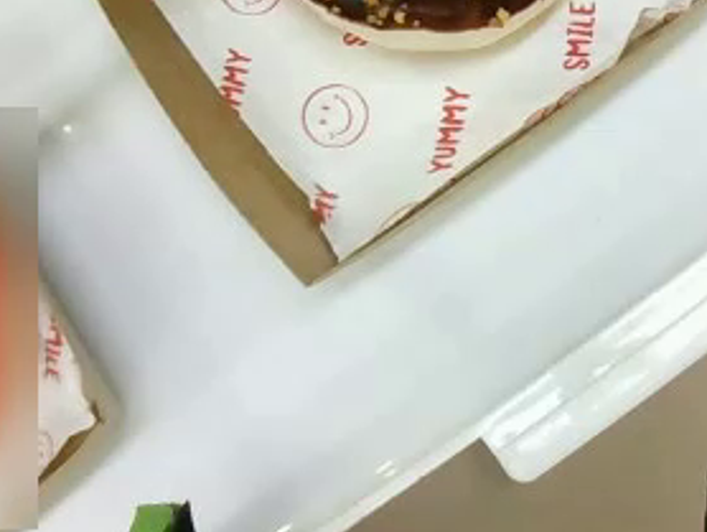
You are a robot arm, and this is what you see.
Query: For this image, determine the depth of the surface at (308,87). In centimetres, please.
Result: Close to 25.0 cm.
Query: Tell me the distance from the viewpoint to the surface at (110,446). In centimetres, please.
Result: About 26.1 cm from the camera.
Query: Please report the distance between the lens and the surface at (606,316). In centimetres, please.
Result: Approximately 23.3 cm.
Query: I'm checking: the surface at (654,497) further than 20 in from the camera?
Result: No
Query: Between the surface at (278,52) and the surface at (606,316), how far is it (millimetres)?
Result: Looks like 115 mm.
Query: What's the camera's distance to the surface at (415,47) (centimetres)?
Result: That's 23.4 cm.
